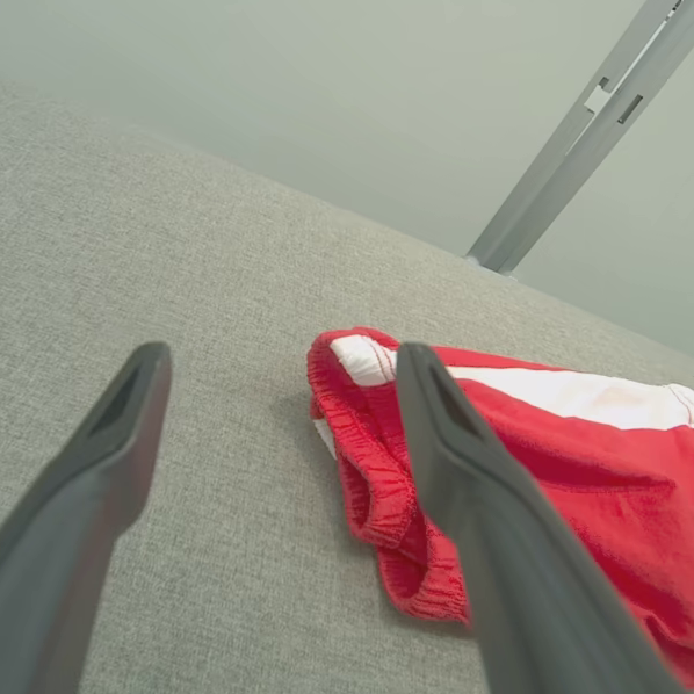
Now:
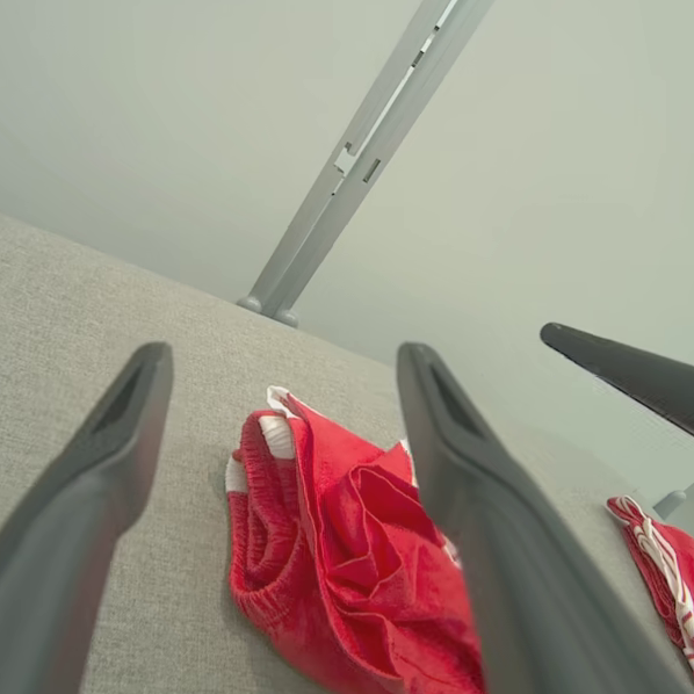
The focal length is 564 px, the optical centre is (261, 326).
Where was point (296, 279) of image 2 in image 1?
[527, 236]
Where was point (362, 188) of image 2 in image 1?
[617, 130]
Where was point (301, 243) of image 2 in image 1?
[537, 195]
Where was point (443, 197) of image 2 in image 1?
out of view
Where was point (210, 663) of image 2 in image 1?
hidden
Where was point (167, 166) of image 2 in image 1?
[394, 113]
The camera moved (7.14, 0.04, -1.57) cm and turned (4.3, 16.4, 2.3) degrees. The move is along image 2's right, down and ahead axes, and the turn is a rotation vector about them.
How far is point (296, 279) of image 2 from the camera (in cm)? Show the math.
In image 1: (527, 236)
Lens distortion: small
Corrected for the turn = (527, 236) rotated by (-4.3, -16.4, -2.3) degrees = (345, 278)
Disparity in x = 345 - 296 = 49 px
Pixels from centre = 345 - 261 = 84 px
Depth = (focal length × move right - pixels from centre × move ahead) / disparity = (564 × 7.14 - 84 × (-1.57)) / 49 = (4026.96 - (-131.88)) / 49 = 4158.84 / 49 = 84.9 cm
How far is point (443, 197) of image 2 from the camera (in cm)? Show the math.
In image 1: out of view, so can't triangulate
Depth ≈ 79.1 cm
